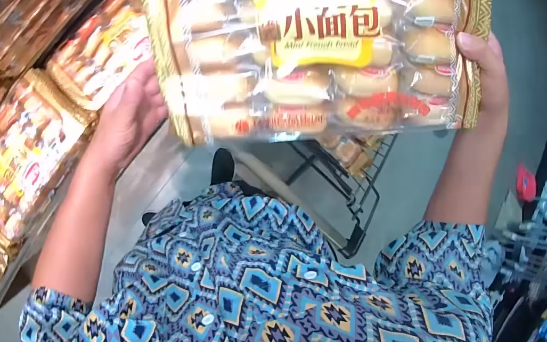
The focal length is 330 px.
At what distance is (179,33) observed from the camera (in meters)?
0.272

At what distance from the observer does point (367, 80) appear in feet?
0.981

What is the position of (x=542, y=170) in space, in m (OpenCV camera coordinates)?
(2.386, 0.050, 2.161)

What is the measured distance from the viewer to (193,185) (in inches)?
55.92

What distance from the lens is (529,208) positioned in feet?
7.139

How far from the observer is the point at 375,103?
0.990 feet

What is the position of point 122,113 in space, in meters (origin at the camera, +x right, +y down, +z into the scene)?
(-0.154, -0.058, 0.308)

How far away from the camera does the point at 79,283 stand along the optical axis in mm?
343

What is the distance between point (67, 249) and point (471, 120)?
0.485 metres

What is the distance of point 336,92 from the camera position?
1.011ft

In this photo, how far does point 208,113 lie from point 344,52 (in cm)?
14.4

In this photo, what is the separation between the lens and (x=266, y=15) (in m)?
0.258

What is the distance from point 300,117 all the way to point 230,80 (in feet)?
0.252

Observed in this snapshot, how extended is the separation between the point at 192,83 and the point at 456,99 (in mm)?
269

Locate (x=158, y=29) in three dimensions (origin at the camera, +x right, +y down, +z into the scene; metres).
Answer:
(-0.105, -0.131, 0.271)

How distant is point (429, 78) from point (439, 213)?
0.196 metres

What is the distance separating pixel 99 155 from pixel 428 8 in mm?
363

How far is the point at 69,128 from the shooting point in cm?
53.7
